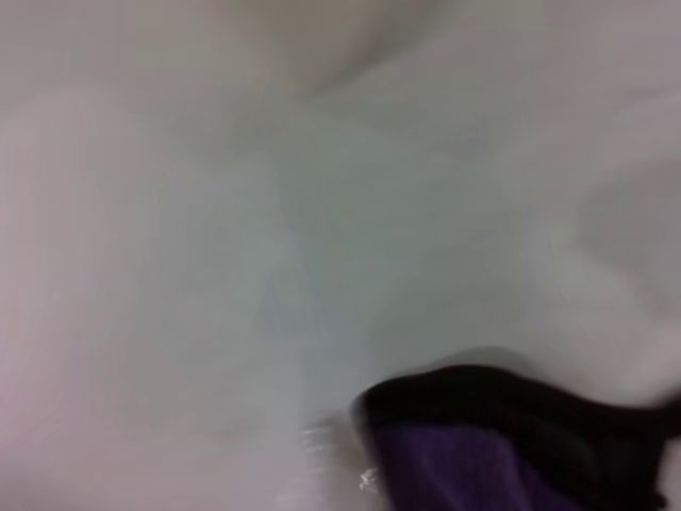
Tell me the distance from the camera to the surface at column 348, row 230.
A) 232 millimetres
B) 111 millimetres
A
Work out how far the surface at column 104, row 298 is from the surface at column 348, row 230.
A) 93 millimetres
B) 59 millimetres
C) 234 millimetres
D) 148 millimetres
A
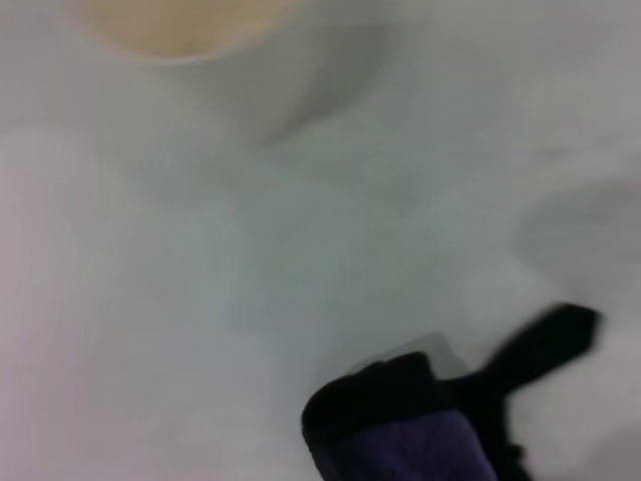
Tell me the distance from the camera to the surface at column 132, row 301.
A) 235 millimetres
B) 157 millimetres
A
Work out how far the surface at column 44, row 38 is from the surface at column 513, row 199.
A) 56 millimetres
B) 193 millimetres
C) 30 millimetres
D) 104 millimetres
B
